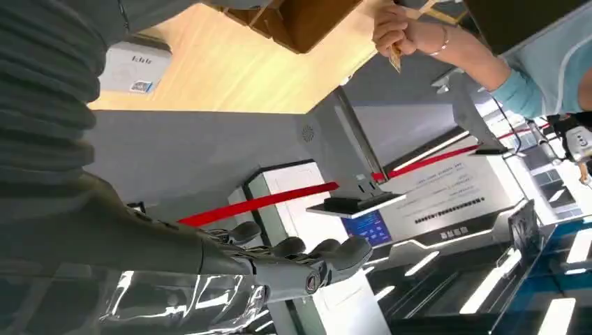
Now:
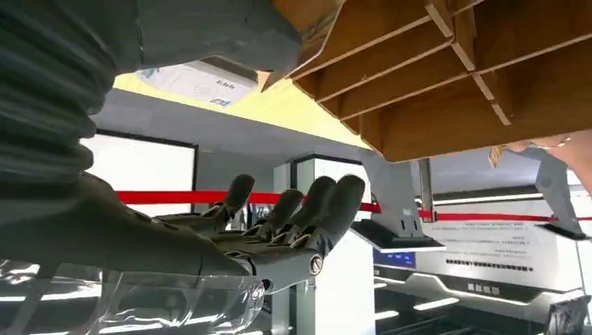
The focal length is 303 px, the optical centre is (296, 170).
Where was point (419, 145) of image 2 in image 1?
[321, 25]
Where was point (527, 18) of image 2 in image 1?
out of view
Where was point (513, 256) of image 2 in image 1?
[465, 194]
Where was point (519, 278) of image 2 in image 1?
[477, 210]
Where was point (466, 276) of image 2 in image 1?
[436, 228]
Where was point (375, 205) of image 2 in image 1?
[332, 184]
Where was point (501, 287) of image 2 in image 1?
[467, 224]
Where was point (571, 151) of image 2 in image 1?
[455, 51]
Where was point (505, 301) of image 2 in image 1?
[474, 235]
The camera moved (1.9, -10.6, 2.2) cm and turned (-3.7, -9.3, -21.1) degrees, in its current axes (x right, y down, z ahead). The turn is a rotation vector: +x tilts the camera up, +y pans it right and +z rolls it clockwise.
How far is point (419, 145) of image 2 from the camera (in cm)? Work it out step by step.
Same point in image 1: (321, 25)
Lens distortion: small
Without the rotation = (321, 25) rotated by (3.7, 9.3, 21.1) degrees = (431, 24)
Parallax in y = 24 - 145 = -121 px
Pixels from centre = 24 - 170 = -146 px
Depth = (focal length * move down - pixels from centre * move ahead) / parallax = (303 * (-10.6) - (-146) * 2.2) / (-121) = (-3211.8 - (-321.2)) / (-121) = -2890.6 / (-121) = 23.9 cm
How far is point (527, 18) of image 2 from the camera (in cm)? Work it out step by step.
Same point in image 1: out of view, so can't triangulate
Depth by eye ~ 15.0 cm
